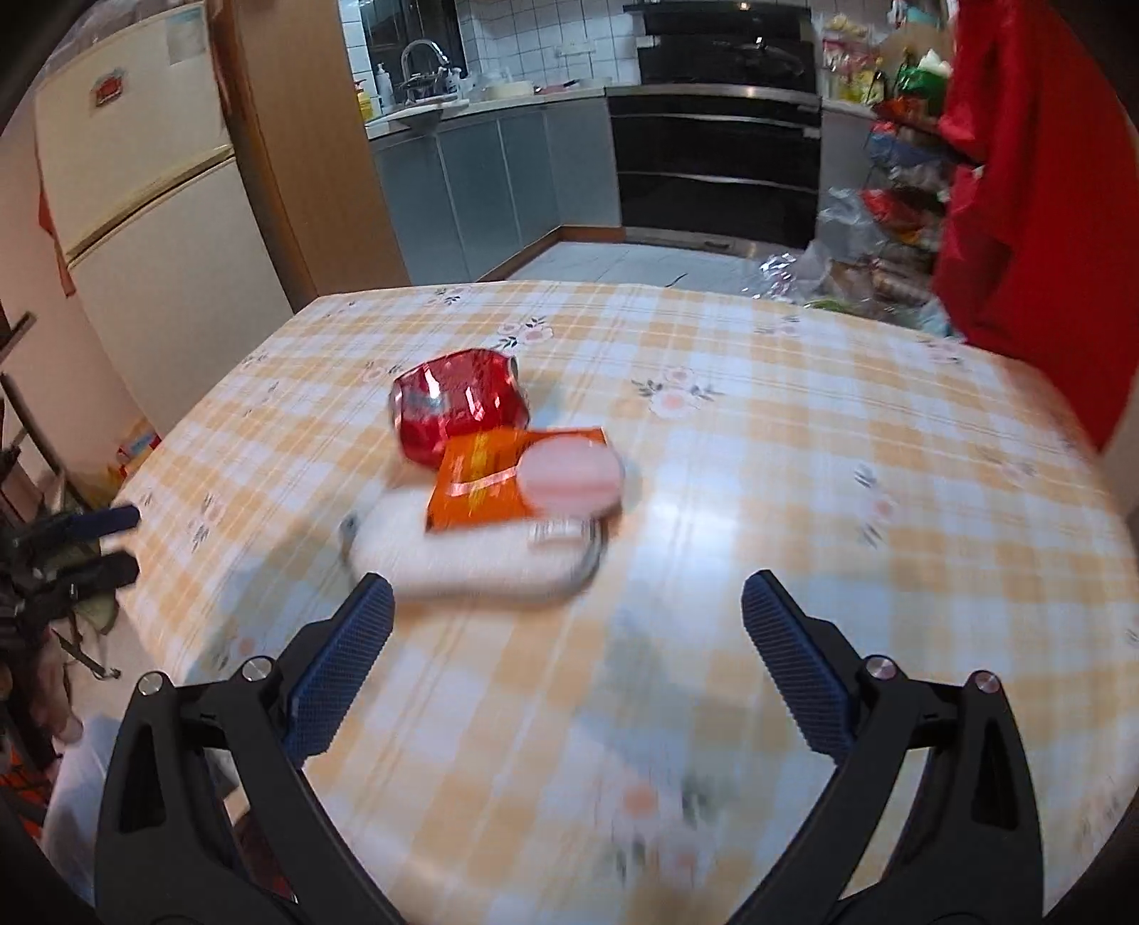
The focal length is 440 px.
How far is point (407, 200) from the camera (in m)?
1.155
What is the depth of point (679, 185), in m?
1.611
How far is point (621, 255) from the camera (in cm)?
182.4
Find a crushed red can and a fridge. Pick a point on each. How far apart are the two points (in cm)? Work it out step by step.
Crushed red can: at (468, 390), depth ≈ 30.8 cm
Fridge: at (215, 284), depth ≈ 69.4 cm
Offset across the image ≈ 81.2 cm
Depth offset = 69.4 - 30.8 = 38.6 cm
Total distance = sqrt(offset across the image^2 + depth offset^2) = sqrt(81.2^2 + 38.6^2) = 89.9 cm
